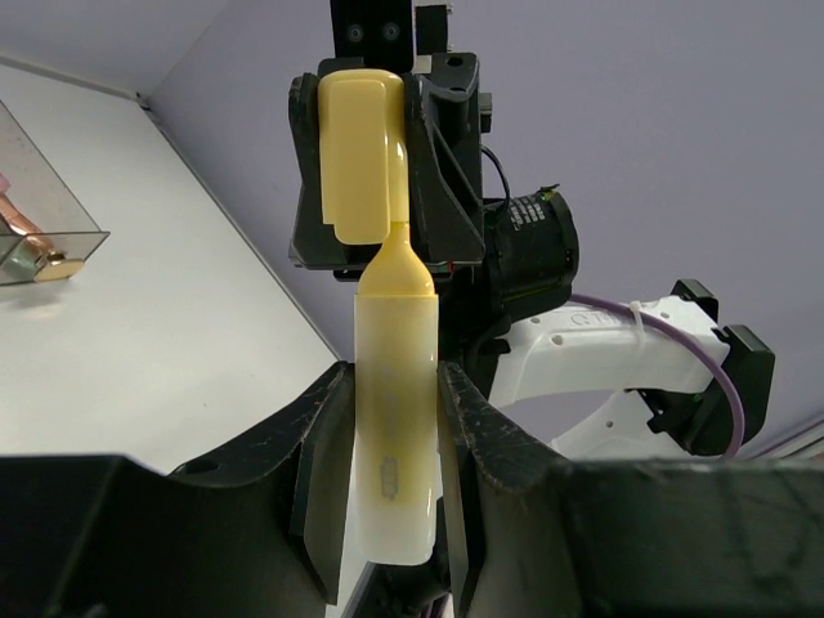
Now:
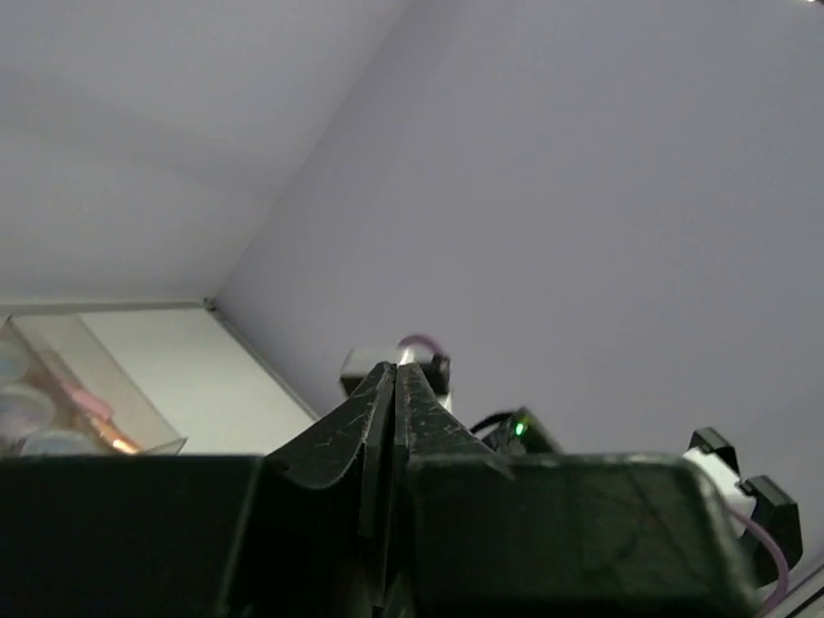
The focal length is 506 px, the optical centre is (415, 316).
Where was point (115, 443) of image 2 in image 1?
[11, 222]
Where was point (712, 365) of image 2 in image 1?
[693, 267]
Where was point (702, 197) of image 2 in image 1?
[738, 82]
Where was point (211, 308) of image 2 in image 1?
[146, 107]
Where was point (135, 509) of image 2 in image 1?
on the gripper
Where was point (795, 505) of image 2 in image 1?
moved
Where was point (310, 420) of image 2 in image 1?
[254, 256]
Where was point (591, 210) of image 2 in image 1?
[615, 73]
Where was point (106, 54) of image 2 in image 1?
out of view
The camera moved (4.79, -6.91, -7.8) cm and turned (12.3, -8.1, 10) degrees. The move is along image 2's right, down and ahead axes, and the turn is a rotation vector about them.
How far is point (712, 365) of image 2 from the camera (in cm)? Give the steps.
Same point in image 1: (693, 267)
Lens distortion: small
Corrected for the turn = (693, 267) rotated by (-12.3, 8.1, -10) degrees = (787, 318)
Disparity in x = 787 - 712 = 75 px
Pixels from centre = 787 - 415 = 372 px
Depth = (focal length × move right - pixels from centre × move ahead) / disparity = (506 × 4.79 - 372 × (-7.8)) / 75 = (2423.74 - (-2901.6)) / 75 = 5325.34 / 75 = 71.0 cm
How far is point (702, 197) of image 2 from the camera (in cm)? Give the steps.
Same point in image 1: (738, 82)
Lens distortion: small
Corrected for the turn = (738, 82) rotated by (-12.3, 8.1, -10) degrees = (775, 130)
Disparity in x = 775 - 702 = 73 px
Pixels from centre = 775 - 415 = 360 px
Depth = (focal length × move right - pixels from centre × move ahead) / disparity = (506 × 4.79 - 360 × (-7.8)) / 73 = (2423.74 - (-2808)) / 73 = 5231.74 / 73 = 71.7 cm
